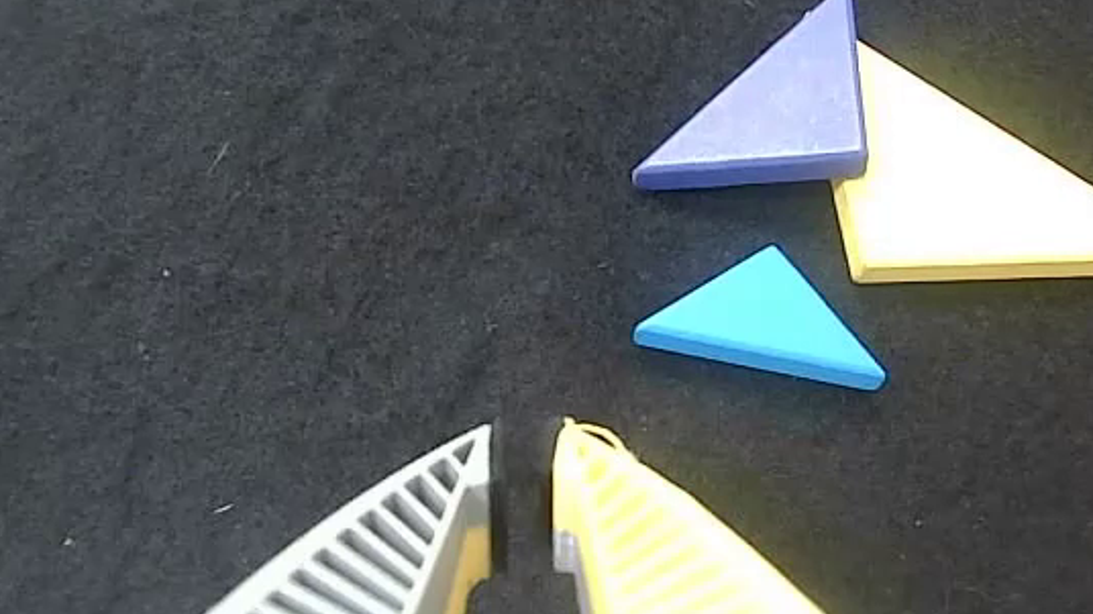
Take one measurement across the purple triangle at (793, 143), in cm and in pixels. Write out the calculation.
True size ≈ 3.0 cm
Opposite edges: (734, 77), (826, 179)
Size in pixels = sqrt((826 - 734)^2 + (179 - 77)^2) = 137 px
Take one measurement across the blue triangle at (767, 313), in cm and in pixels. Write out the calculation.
True size ≈ 2.5 cm
Opposite edges: (756, 370), (780, 250)
Size in pixels = sqrt((780 - 756)^2 + (370 - 250)^2) = 122 px
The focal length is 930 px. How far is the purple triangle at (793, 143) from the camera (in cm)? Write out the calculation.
Distance = focal length * true size / size in pixels = 930 * 3.0 / 137 = 20.4 cm
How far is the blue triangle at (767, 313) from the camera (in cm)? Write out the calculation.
Distance = focal length * true size / size in pixels = 930 * 2.5 / 122 = 19.1 cm
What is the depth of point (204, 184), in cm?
20.6
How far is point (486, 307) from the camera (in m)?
0.192
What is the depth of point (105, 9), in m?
0.229
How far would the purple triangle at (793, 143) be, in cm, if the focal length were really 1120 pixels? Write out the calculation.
Distance = focal length * true size / size in pixels = 1120 * 3.0 / 137 = 24.5 cm
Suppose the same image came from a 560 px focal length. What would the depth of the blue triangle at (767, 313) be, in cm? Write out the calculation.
Distance = focal length * true size / size in pixels = 560 * 2.5 / 122 = 11.5 cm
